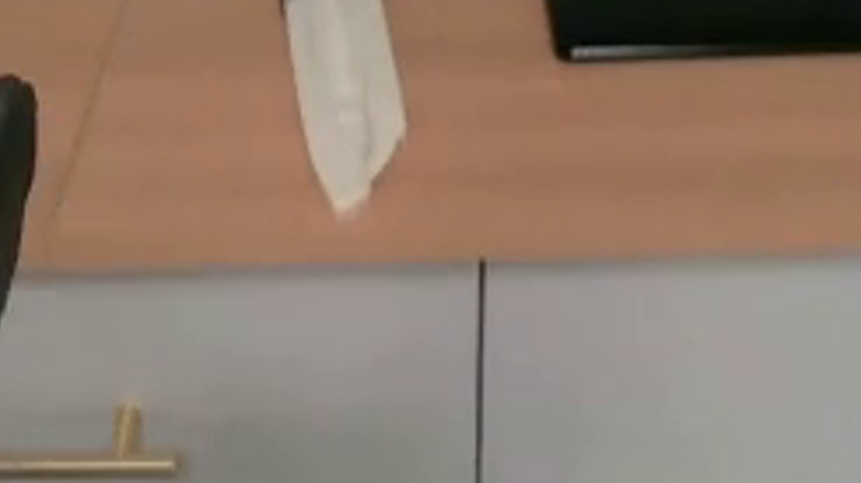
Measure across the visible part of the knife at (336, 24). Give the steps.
Physical span ≈ 3.9 cm
Endpoints: (288, 29), (382, 20)
Span in the image = √((382 − 288)² + (29 − 20)²) = 94 px
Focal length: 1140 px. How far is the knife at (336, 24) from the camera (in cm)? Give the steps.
Distance from the camera = focal length × physical span / span in the image = 1140 × 3.9 / 94 = 47.3 cm
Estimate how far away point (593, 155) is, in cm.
42.1
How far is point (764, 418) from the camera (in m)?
0.494
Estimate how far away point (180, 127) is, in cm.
44.2
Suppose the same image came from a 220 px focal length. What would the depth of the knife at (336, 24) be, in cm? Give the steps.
Distance from the camera = focal length × physical span / span in the image = 220 × 3.9 / 94 = 9.1 cm
